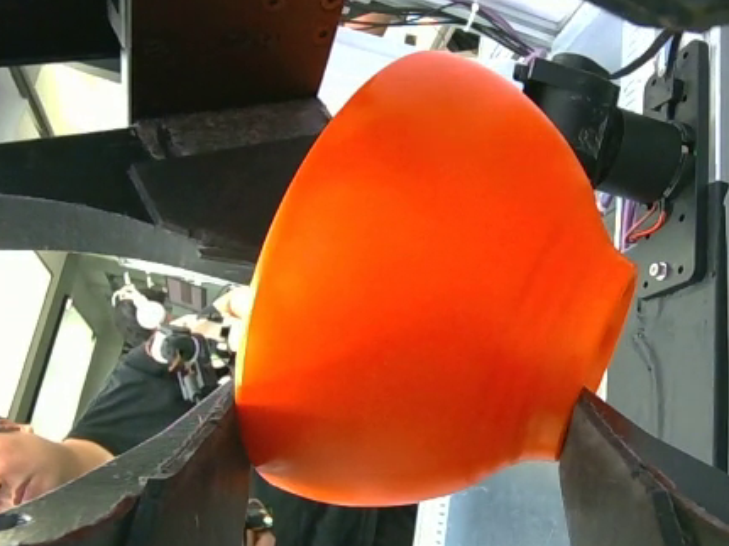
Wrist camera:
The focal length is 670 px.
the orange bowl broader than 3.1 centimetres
Yes
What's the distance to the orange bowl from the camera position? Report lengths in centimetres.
It's 11.5 centimetres away.
